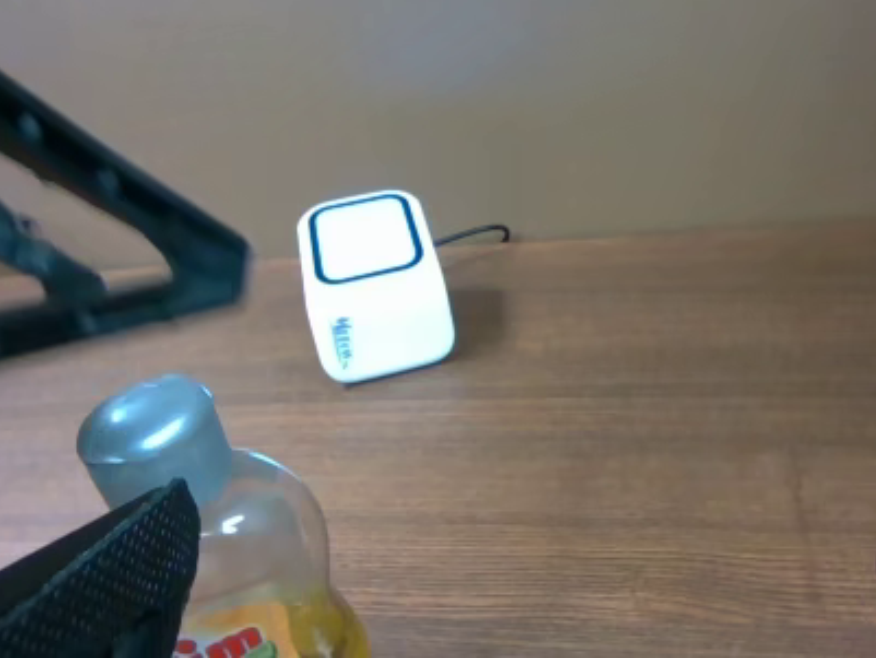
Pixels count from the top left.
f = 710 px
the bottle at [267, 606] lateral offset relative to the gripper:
Left: 5.9 centimeters.
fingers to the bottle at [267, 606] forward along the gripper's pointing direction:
3.6 centimeters.
